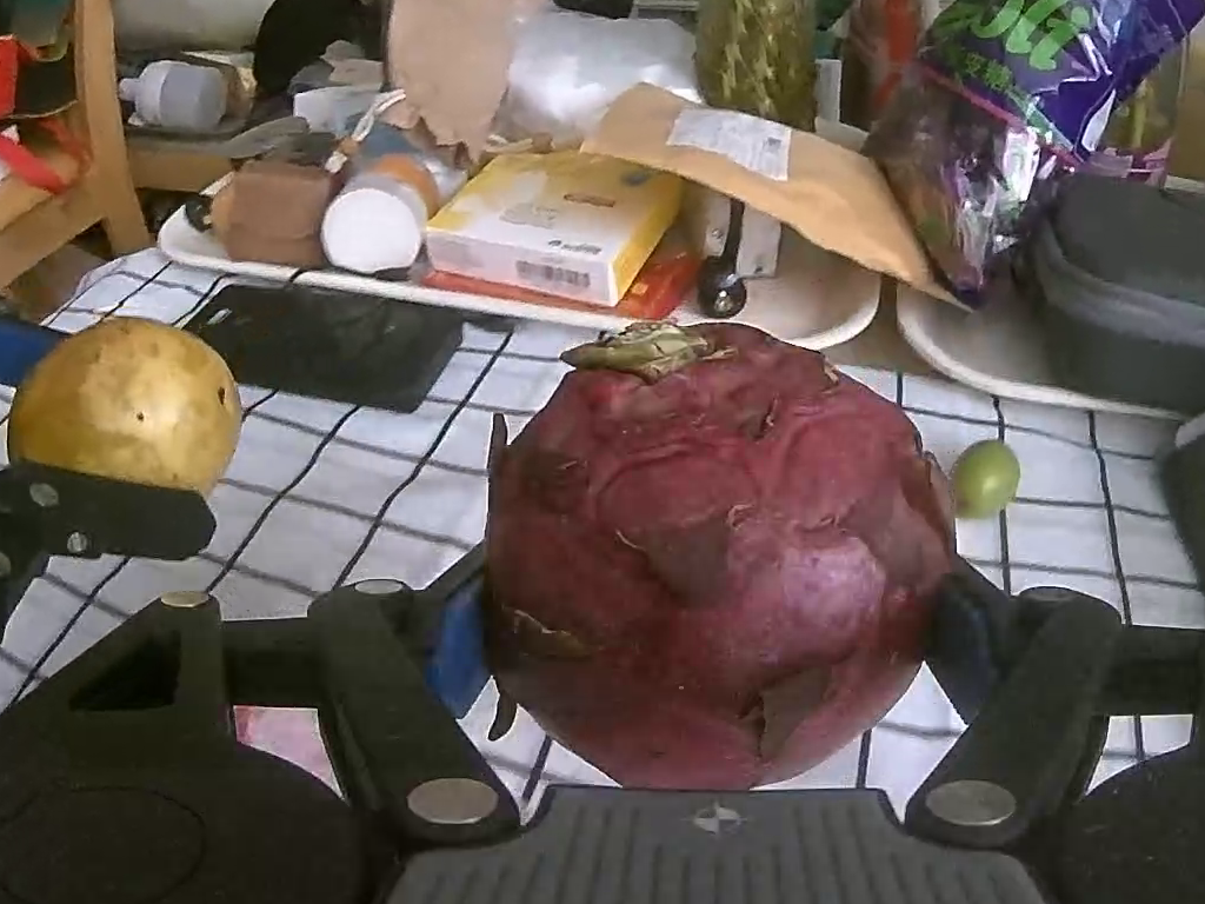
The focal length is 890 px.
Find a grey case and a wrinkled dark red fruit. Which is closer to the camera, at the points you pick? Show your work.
Grey case: at (1185, 272), depth: about 33.8 cm
Wrinkled dark red fruit: at (719, 566), depth: about 9.5 cm
Depths: 9.5 < 33.8
Closer: wrinkled dark red fruit
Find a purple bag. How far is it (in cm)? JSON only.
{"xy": [1032, 72], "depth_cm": 39.0}
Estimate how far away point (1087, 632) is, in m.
0.082
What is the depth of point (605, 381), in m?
0.114
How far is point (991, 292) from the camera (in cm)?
41.5
